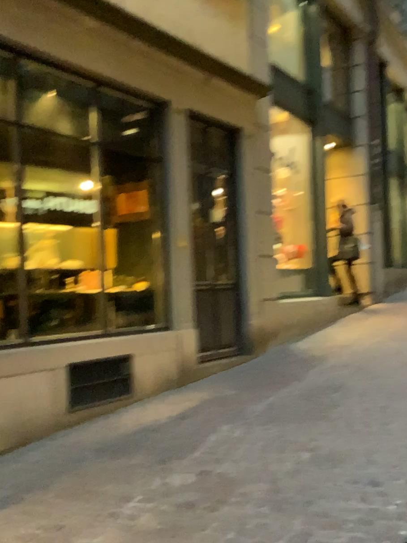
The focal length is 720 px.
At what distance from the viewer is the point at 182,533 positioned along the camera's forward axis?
9.93ft

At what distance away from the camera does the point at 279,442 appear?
4211 mm

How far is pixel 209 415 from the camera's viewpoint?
4882 mm

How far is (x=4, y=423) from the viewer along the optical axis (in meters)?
4.47

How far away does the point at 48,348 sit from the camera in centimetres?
485

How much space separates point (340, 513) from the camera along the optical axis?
314 cm

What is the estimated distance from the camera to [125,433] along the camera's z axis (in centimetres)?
460

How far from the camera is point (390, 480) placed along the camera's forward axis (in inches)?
137
